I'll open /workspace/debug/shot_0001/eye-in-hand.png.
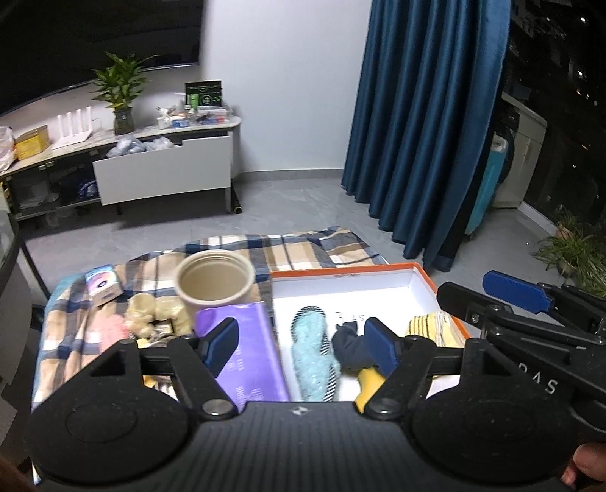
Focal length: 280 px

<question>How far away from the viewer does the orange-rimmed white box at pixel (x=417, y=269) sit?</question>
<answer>About 400 millimeters.</answer>
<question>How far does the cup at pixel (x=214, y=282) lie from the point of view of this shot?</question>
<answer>About 314 millimeters.</answer>
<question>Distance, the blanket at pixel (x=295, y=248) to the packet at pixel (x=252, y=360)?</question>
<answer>About 293 millimeters.</answer>
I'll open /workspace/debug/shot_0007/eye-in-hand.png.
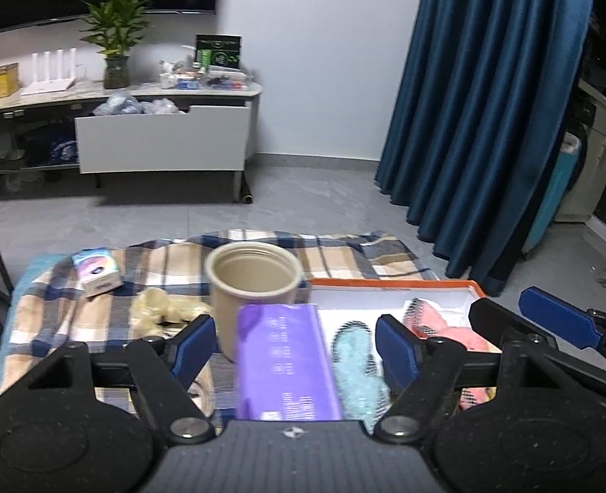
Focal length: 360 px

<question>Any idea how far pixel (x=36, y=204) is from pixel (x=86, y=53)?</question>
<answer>About 640 millimeters.</answer>
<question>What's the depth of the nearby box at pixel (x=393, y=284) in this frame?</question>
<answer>About 414 millimeters.</answer>
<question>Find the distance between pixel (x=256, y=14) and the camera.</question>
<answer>About 1231 millimeters.</answer>
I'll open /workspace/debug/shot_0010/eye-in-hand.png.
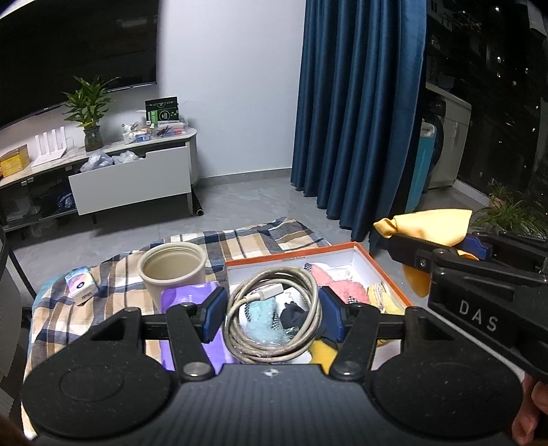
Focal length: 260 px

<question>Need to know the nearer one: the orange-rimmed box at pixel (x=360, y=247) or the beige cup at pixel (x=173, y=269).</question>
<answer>The beige cup.</answer>
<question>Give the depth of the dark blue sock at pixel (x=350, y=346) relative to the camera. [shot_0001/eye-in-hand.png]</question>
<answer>About 276 millimeters.</answer>
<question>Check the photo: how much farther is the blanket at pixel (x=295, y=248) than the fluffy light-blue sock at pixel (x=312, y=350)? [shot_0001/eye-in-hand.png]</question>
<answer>About 194 millimeters.</answer>
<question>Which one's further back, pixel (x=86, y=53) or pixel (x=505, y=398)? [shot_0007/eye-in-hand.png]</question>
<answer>Pixel (x=86, y=53).</answer>
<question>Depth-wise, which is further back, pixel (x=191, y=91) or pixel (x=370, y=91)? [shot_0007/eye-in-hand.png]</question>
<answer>Pixel (x=370, y=91).</answer>
